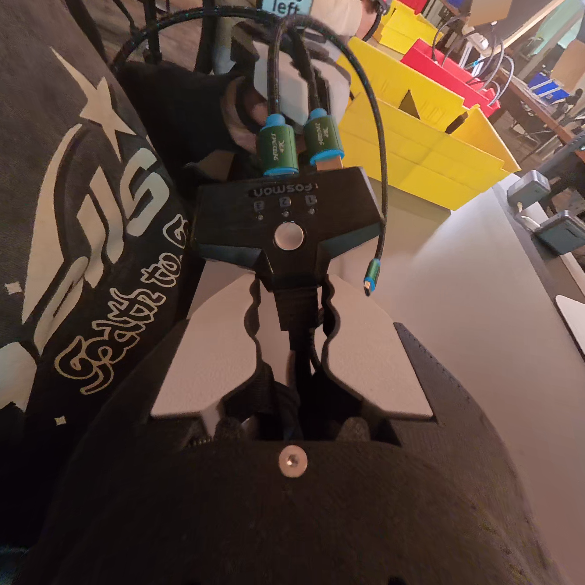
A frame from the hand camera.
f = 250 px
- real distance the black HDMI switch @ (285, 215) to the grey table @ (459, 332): 29.8 centimetres
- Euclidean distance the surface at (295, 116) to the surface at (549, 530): 40.5 centimetres
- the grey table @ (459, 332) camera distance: 31.0 centimetres
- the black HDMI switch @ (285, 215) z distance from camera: 12.5 centimetres
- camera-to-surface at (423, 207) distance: 43.4 centimetres
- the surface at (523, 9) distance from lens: 75.6 centimetres
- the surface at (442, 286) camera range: 34.4 centimetres
